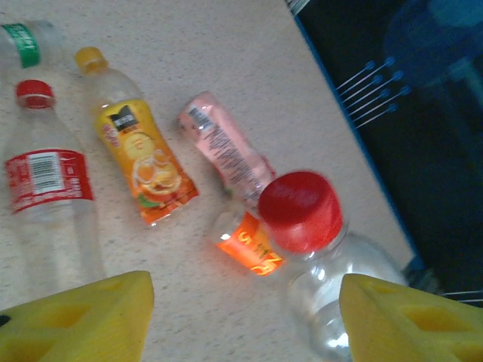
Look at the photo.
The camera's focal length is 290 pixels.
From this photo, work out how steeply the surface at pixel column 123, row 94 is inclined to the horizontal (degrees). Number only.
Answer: 23
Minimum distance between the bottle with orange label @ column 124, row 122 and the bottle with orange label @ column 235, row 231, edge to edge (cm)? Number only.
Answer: 4.5
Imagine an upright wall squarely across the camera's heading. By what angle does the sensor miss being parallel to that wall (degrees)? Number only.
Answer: 48
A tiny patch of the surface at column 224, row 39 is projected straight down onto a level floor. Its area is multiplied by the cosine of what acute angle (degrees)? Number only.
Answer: 0
